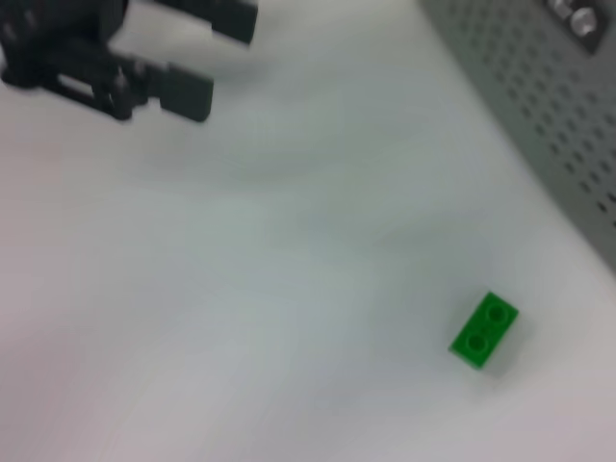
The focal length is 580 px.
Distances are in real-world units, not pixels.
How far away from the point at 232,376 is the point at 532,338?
0.14m

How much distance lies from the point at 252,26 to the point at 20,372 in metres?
0.19

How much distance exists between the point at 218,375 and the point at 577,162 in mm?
178

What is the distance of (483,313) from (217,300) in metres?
0.12

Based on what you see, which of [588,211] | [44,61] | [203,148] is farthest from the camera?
[203,148]

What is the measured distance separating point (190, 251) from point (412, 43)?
0.523ft

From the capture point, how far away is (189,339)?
0.27 m

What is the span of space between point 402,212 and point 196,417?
0.440ft

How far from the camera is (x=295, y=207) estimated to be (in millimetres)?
287

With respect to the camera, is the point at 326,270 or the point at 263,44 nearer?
the point at 326,270

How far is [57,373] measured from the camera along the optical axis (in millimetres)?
269

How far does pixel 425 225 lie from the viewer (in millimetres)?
281

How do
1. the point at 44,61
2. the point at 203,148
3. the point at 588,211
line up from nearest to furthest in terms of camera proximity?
the point at 44,61, the point at 588,211, the point at 203,148

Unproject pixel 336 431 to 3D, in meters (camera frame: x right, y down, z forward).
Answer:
(0.010, 0.087, 0.255)

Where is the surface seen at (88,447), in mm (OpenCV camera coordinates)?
(-99, 94, 259)

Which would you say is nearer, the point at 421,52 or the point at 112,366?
the point at 112,366

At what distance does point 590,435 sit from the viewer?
9.81 inches

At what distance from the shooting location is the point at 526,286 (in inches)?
10.59

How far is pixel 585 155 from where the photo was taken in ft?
0.75

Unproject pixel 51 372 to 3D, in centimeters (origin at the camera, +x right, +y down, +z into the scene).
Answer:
(-12.0, 6.4, 26.9)

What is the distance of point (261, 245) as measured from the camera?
0.926 ft

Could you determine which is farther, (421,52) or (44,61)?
(421,52)

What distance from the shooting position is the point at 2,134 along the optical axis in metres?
0.31
